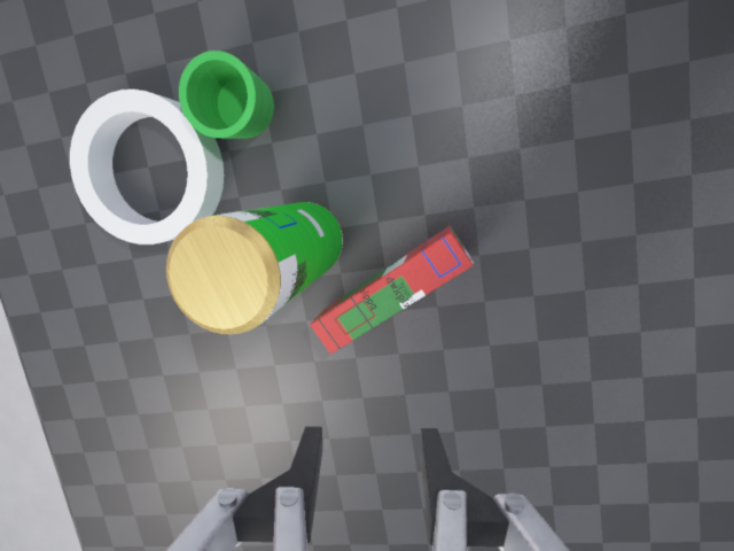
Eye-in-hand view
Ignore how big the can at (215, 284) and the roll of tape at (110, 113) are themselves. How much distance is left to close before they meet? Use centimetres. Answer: 4.5 centimeters.
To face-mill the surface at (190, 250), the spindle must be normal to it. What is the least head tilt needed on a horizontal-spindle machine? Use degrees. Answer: 90°.
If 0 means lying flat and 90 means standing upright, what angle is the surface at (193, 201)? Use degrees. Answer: 0°.
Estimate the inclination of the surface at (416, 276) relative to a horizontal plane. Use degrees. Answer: 0°.
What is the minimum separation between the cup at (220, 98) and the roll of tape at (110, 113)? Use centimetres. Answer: 0.7 centimeters.
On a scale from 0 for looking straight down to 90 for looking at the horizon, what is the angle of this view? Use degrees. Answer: 15°.
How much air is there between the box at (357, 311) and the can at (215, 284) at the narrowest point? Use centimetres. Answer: 2.2 centimeters.
